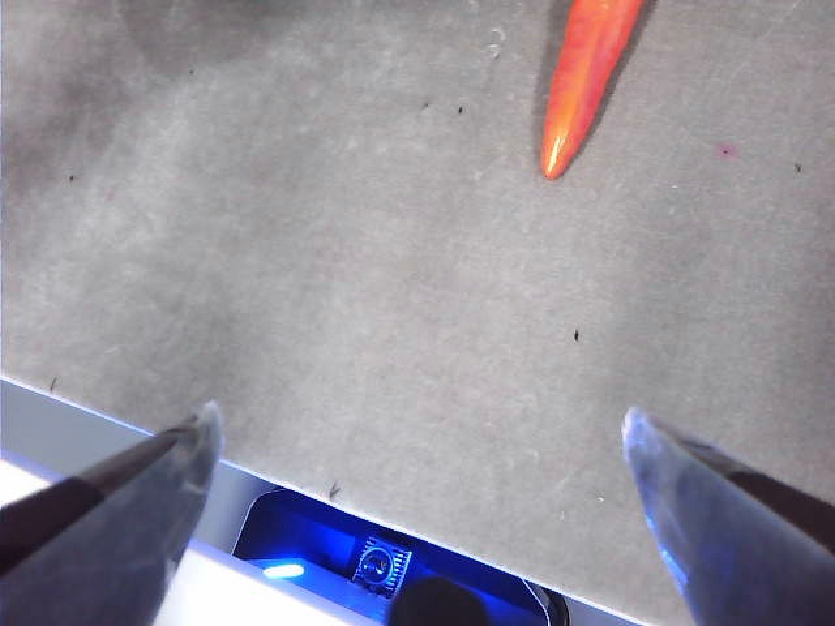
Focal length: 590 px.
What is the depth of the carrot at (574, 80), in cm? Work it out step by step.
Physical size ≈ 3.0 cm
Opposite edges: (555, 73), (603, 92)
Size in the image = √((603 - 555)² + (92 - 73)²) = 52 px
Distance from the camera = focal length × physical size / size in the image = 590 × 3.0 / 52 = 34.0 cm
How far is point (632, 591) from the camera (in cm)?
28.8
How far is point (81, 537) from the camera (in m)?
0.084
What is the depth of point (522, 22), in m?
0.383
